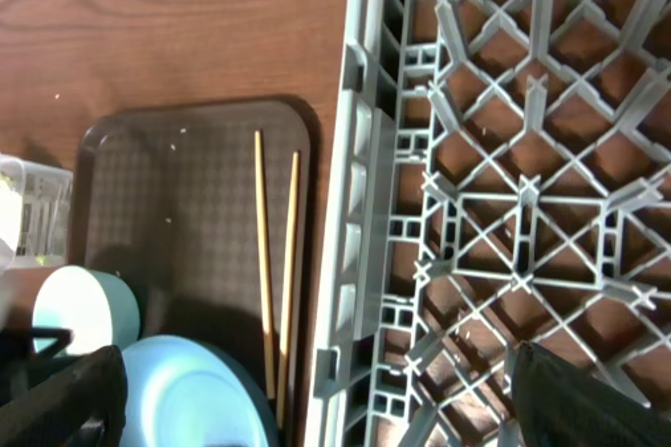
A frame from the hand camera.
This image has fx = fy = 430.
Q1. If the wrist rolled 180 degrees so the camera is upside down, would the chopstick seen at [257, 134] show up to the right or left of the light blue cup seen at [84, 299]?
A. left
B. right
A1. A. left

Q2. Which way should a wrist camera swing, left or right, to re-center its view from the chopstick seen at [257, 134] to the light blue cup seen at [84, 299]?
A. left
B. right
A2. A. left

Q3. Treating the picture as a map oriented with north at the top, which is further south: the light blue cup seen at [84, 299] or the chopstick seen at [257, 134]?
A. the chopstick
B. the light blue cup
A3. B. the light blue cup

